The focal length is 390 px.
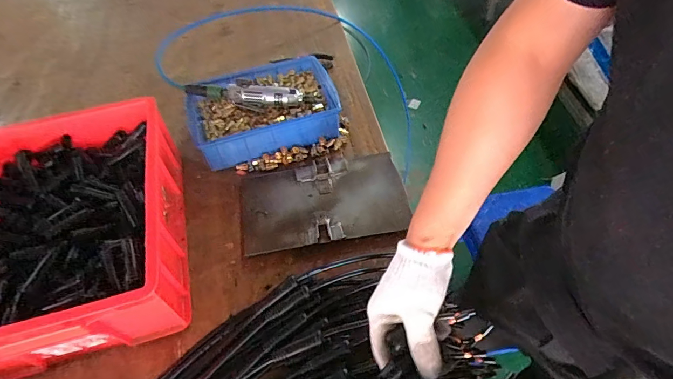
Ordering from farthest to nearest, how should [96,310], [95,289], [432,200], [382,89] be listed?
1. [382,89]
2. [95,289]
3. [96,310]
4. [432,200]

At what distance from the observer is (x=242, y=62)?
103.1cm

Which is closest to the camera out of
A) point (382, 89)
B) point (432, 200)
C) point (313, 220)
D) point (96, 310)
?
point (432, 200)

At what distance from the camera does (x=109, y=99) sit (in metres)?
1.014

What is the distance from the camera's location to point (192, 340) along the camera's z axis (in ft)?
1.885

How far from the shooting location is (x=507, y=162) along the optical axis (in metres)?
0.424

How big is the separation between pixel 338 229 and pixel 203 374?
0.296 meters

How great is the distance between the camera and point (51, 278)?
530 millimetres

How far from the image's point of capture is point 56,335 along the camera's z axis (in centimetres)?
46.3

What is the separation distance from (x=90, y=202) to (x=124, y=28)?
0.758m

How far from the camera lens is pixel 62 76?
102.2cm

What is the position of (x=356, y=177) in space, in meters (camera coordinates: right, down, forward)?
(0.038, -0.023, 0.740)

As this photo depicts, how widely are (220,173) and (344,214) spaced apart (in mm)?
276

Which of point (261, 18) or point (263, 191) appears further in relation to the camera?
point (261, 18)

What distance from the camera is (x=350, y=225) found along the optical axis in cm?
67.3

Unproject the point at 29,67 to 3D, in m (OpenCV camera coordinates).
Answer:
(-0.825, -0.327, 1.043)

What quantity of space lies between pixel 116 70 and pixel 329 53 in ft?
1.864

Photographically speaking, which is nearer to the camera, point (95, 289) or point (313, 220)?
point (95, 289)

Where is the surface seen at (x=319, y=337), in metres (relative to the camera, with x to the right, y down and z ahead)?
(-0.023, 0.198, 0.521)

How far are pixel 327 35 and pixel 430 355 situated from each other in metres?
0.932

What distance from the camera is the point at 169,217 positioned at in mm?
665

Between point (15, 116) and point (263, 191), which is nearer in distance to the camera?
point (263, 191)

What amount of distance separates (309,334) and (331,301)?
0.061 m
